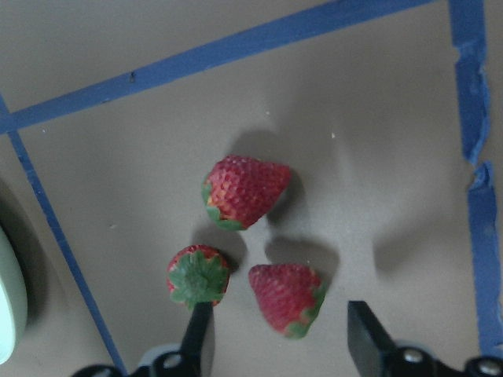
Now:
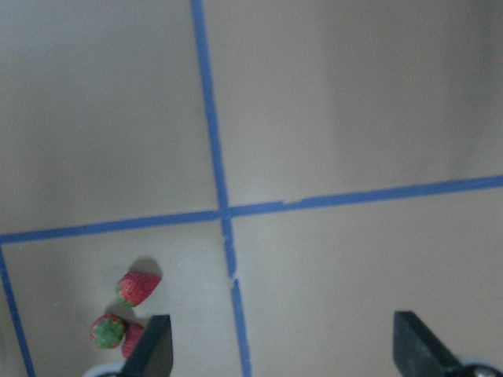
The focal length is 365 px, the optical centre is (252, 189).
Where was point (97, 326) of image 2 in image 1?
[177, 266]
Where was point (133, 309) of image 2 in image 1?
[241, 233]
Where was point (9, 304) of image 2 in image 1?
[50, 228]
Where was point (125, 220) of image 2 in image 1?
[207, 43]
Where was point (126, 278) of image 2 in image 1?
[220, 168]
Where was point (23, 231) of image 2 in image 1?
[40, 99]
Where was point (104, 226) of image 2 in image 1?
[167, 66]
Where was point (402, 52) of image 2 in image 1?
out of view
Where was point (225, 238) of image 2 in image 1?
[463, 49]
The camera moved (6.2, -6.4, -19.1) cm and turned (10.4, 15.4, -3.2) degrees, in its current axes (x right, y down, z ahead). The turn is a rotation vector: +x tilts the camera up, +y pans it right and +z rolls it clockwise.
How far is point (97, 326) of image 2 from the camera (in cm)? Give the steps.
Match in image 1: (177, 266)
Lens distortion: small
With the camera's turn undone = (177, 266) rotated by (-10.4, -15.4, 3.2) degrees = (50, 343)
Shift in x = 50 − 97 = -47 px
Pixels from centre = 50 − 252 = -202 px
Depth = (focal length × move right − pixels from centre × move ahead) / shift = (365 × 6.2 − (-202) × (-19.1)) / (-47) = (2263 − 3858.2) / (-47) = -1595.2 / (-47) = 33.9 cm
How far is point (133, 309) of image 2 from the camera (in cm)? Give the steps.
Match in image 1: (241, 233)
Lens distortion: small
With the camera's turn undone = (241, 233) rotated by (-10.4, -15.4, 3.2) degrees = (132, 303)
Shift in y = 303 − 309 = -6 px, too small to triangulate
Estimated depth ≈ 36.2 cm
